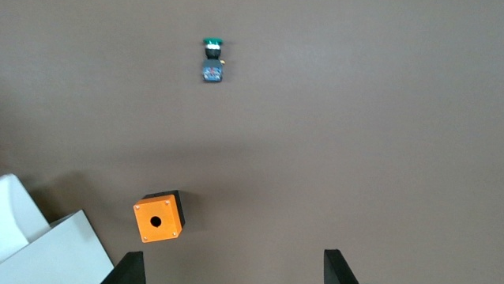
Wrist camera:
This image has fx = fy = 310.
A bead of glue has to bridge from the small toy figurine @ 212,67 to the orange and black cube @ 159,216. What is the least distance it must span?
0.23 m.
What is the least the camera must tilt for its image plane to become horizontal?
9 degrees.
